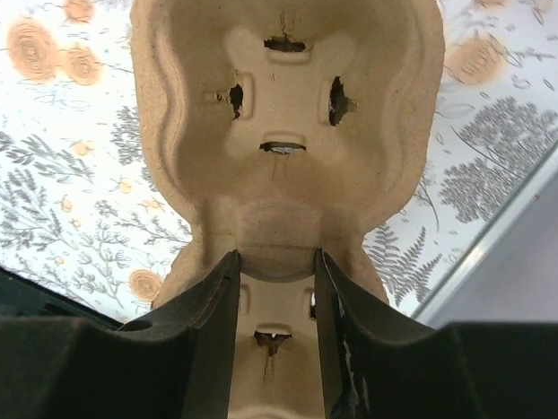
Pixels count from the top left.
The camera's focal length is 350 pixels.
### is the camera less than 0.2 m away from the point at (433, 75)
yes

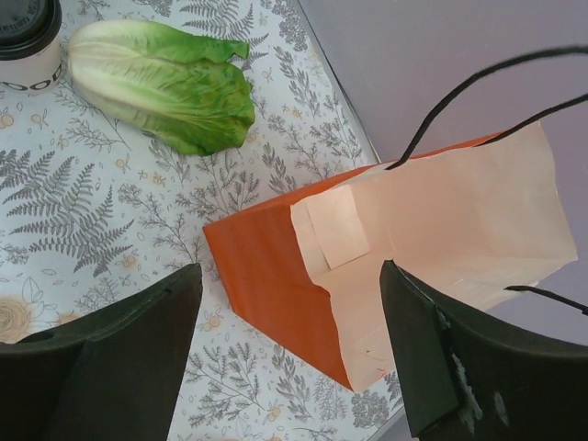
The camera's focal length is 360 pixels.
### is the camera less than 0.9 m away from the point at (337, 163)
yes

